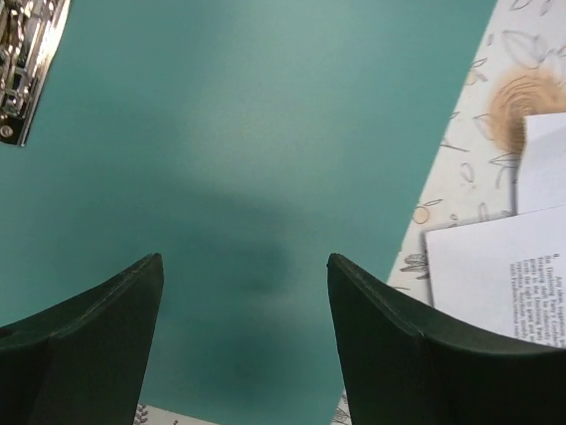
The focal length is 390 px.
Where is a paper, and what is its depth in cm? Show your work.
Position in the image: (542, 168)
Edge pixels: (541, 115), (541, 209)
Size in the image = 209 - 115 = 94 px
Physical size ≈ 4.9 cm
Depth = focal length · physical size / size in the image = 390 · 4.9 / 94 = 20.3 cm
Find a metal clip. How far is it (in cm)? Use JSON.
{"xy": [21, 27], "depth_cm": 18.6}
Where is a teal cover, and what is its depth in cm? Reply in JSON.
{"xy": [240, 123], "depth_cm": 19.7}
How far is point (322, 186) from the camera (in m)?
0.20
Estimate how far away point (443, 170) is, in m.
0.20
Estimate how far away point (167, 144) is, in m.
0.20
